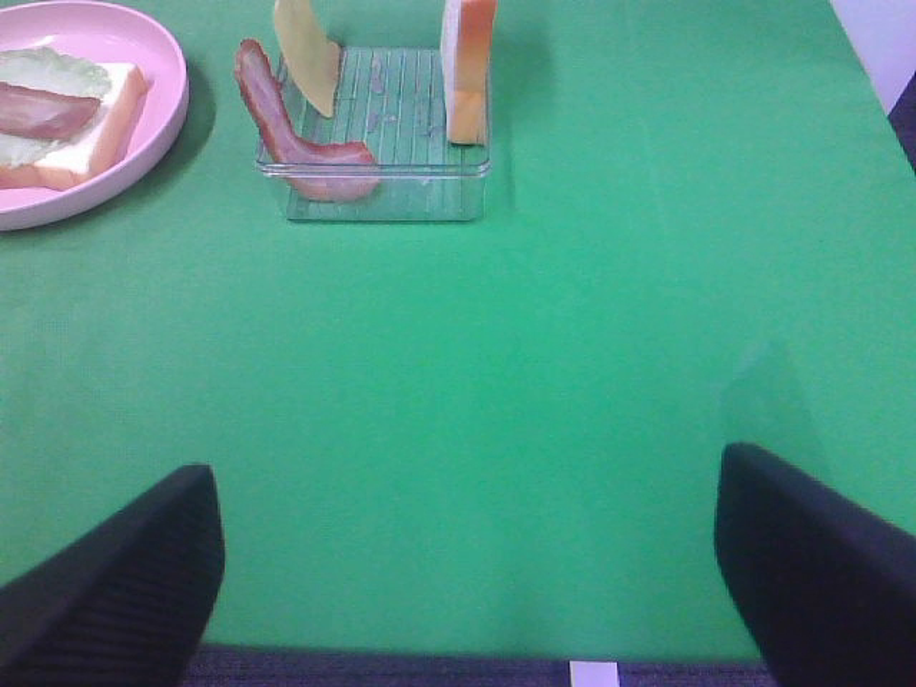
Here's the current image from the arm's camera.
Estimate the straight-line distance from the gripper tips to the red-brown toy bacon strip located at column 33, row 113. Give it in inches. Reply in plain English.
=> 17.7 in from the fingertips.
